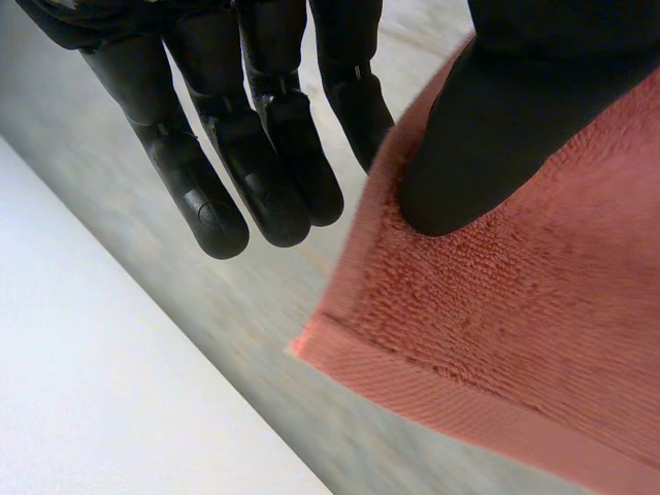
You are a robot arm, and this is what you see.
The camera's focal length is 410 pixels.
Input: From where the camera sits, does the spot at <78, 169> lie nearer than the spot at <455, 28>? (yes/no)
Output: no
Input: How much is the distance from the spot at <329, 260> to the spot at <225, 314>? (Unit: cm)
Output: approx. 18 centimeters
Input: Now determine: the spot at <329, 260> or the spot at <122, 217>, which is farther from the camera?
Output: the spot at <122, 217>
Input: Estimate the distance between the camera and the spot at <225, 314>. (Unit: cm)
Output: approx. 62 centimeters
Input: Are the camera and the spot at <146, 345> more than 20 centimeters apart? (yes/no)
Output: yes
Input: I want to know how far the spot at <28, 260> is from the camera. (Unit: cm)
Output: approx. 59 centimeters
